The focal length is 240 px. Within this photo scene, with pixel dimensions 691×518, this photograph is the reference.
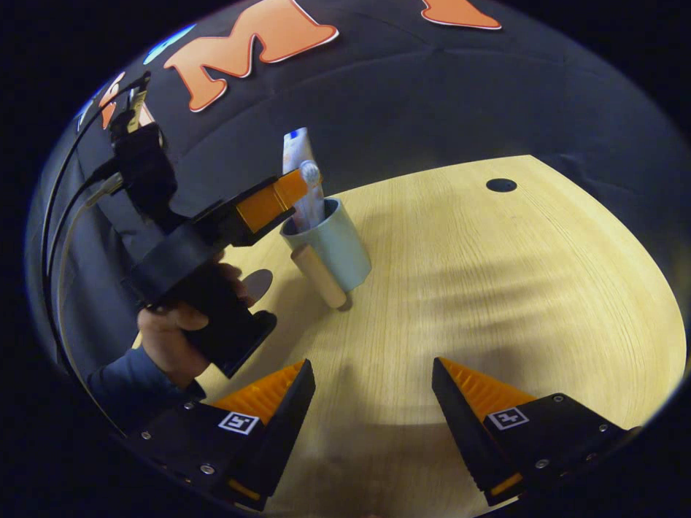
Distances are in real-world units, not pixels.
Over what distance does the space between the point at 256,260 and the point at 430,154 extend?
1.415ft

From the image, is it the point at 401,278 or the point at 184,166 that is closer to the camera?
the point at 401,278

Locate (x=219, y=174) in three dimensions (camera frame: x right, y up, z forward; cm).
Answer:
(-32.3, 24.2, 49.8)

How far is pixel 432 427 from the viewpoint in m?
0.126

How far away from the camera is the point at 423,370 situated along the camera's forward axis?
0.170 meters

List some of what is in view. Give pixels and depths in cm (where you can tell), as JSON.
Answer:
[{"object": "toothpaste", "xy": [300, 154]}, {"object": "cup", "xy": [336, 244], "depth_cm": 24.3}, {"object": "wooden table", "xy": [496, 289], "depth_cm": 19.4}, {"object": "dark round coaster", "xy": [256, 281], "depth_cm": 39.1}]

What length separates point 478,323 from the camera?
0.586 feet

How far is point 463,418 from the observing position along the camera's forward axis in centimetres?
7.4

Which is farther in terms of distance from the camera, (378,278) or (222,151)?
(222,151)

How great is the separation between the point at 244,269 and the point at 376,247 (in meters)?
0.286

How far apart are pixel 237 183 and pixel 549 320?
2.141 feet

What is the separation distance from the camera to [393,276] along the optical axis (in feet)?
0.884

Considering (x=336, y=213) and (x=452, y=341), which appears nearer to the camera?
(x=452, y=341)

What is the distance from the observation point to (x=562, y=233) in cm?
19.3

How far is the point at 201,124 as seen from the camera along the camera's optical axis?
37.5cm

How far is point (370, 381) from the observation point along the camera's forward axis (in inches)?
7.18

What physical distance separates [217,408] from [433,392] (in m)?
0.157

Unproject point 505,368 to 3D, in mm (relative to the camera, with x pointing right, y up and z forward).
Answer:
(127, -100, 136)
